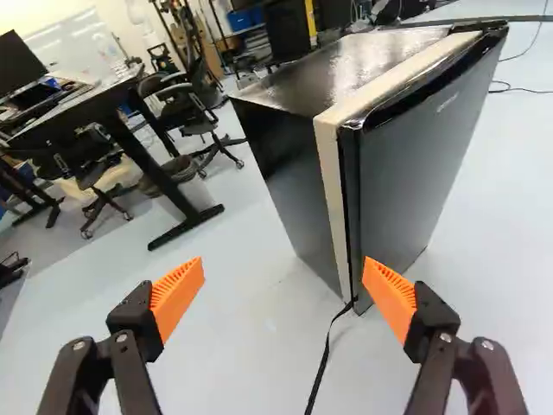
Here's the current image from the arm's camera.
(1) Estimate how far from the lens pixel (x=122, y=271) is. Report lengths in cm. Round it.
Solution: 133 centimeters, roughly.
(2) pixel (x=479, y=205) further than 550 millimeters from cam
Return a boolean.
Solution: true
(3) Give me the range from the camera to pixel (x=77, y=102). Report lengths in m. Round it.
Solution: Maybe 0.59 meters.
